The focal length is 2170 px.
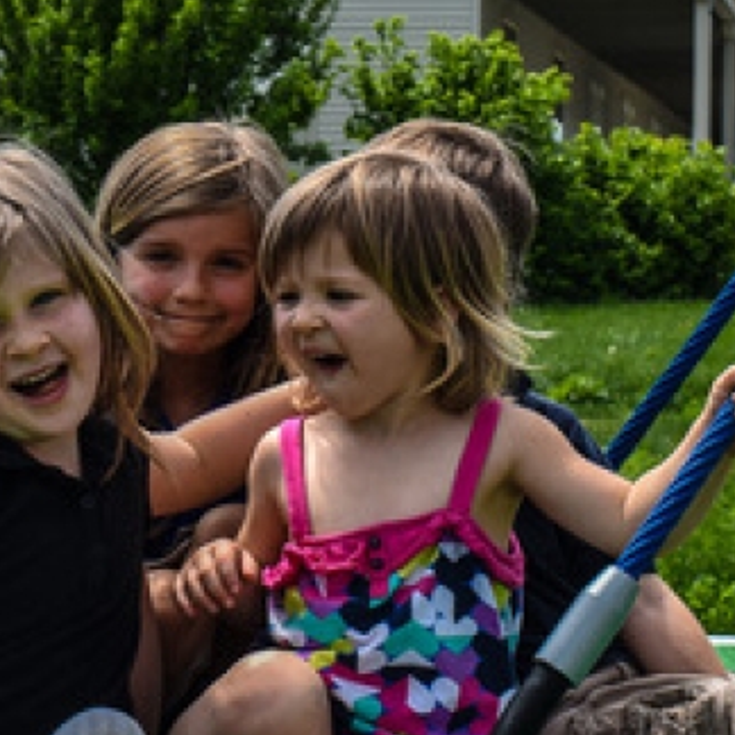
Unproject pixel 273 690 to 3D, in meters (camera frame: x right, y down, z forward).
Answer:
(-0.09, 0.31, 2.13)

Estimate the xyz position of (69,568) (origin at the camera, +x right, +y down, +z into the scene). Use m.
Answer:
(-0.29, 0.20, 2.15)

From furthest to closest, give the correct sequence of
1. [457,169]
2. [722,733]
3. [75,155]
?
[75,155] > [457,169] > [722,733]

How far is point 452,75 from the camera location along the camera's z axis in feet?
54.6

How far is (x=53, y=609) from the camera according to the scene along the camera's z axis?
2129 millimetres

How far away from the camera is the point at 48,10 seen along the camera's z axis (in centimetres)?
1543

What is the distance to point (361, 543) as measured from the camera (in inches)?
89.4

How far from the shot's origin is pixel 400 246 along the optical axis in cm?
225

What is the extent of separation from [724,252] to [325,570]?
49.7 feet

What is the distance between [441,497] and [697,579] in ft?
13.9

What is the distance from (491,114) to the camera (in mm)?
16014

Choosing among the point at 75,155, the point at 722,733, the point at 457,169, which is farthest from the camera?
the point at 75,155

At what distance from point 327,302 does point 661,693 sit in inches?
20.3

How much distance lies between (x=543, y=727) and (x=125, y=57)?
13.4m

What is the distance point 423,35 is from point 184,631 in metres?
17.6

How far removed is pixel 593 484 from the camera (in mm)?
2310

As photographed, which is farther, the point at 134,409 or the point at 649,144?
the point at 649,144

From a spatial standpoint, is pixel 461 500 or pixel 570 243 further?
pixel 570 243

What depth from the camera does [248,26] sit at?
51.3 ft

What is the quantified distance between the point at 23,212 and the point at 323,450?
0.44 meters

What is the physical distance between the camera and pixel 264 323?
2.87 m

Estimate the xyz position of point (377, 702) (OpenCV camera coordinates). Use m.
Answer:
(0.01, 0.34, 2.22)

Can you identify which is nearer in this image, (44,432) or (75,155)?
(44,432)
